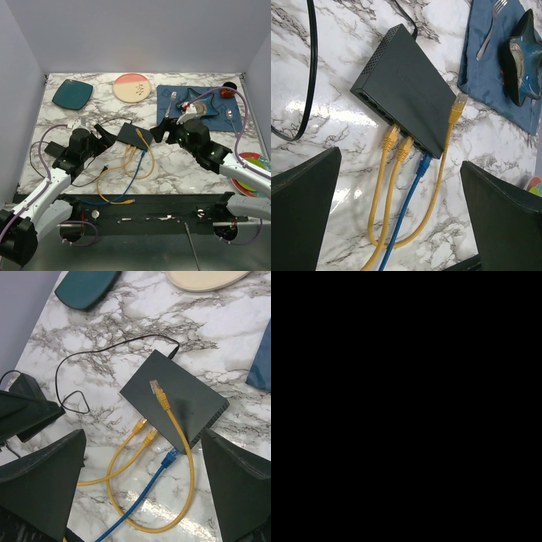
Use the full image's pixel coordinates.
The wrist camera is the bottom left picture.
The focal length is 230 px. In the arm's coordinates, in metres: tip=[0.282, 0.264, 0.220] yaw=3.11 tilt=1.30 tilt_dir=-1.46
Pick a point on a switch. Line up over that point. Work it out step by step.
Switch: at (202, 401)
Going straight down, the gripper lands at: (212, 468)
Offset right in the image: about 0.003 m
Offset up in the image: about 0.090 m
Image right, in the arm's axes = (cos(yaw), sin(yaw)) = (cos(3.11), sin(3.11)) = (-1.000, 0.032)
Image up, in the arm's axes = (-sin(yaw), cos(yaw)) = (-0.032, -1.000)
Move = offset right * image right + offset up * image up = 0.003 * (-1.000, 0.032) + 0.090 * (-0.032, -1.000) = (-0.006, -0.090) m
New position = tip + move = (0.282, 0.264) + (-0.006, -0.090) = (0.276, 0.174) m
Distance to move = sqrt((-0.006)^2 + (-0.090)^2) = 0.090 m
Lined up before the move (within 0.02 m)? 0.090 >= 0.02, so no
